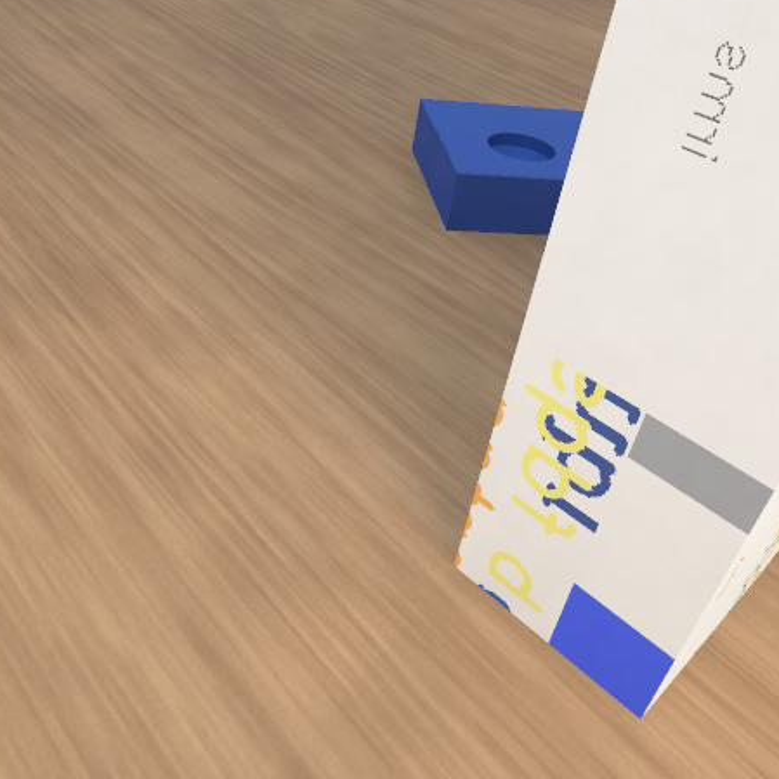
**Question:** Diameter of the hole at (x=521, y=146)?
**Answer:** 20 mm

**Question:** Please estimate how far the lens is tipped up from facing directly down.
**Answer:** 52°

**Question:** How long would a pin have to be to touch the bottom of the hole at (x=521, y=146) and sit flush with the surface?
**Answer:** 4 mm

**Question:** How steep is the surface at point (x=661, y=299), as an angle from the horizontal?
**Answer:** 90°

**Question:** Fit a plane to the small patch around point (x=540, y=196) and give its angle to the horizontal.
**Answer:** 90°

